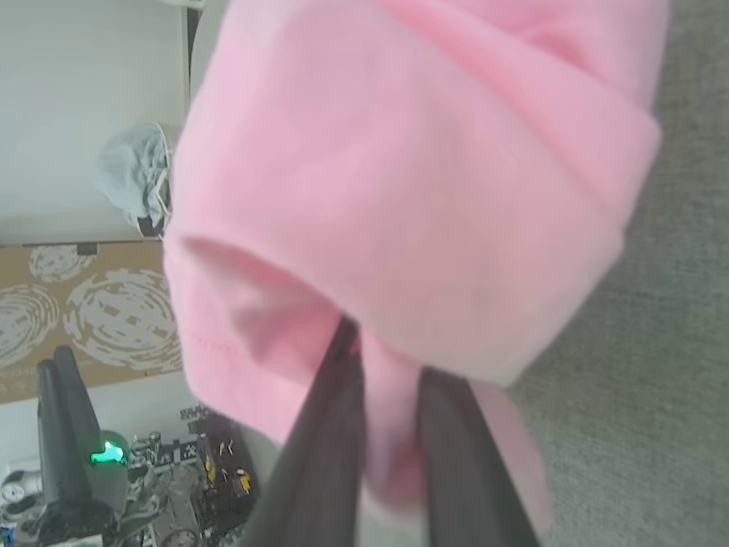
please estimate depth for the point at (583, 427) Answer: Roughly 13.0 cm.
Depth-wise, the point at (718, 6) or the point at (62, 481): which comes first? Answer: The point at (718, 6).
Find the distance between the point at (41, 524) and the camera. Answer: Roughly 25.5 cm.
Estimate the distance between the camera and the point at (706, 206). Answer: Roughly 9.8 cm.
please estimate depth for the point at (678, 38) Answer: Roughly 9.8 cm.
